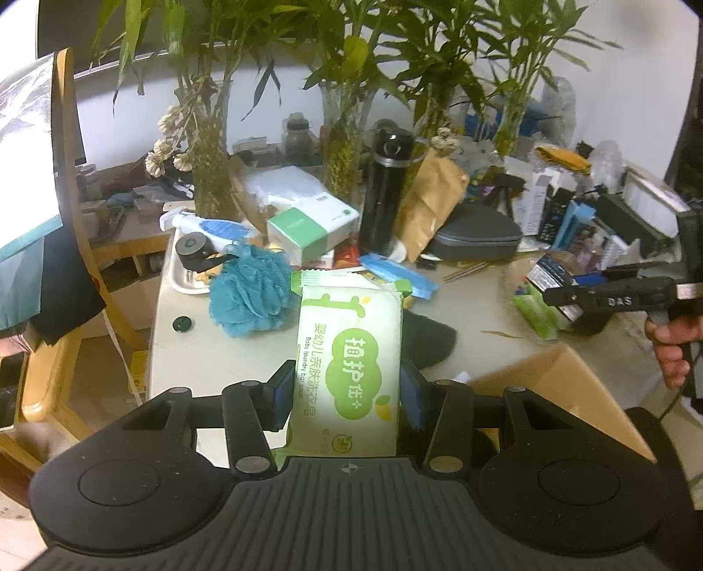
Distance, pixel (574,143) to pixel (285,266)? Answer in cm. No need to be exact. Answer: 146 cm
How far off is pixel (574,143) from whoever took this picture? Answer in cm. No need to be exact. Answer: 111 cm
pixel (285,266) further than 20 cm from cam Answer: yes
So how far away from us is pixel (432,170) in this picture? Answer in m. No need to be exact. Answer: 0.58 m
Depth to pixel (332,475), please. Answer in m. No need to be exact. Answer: 0.06 m
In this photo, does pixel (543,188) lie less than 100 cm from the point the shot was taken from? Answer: yes
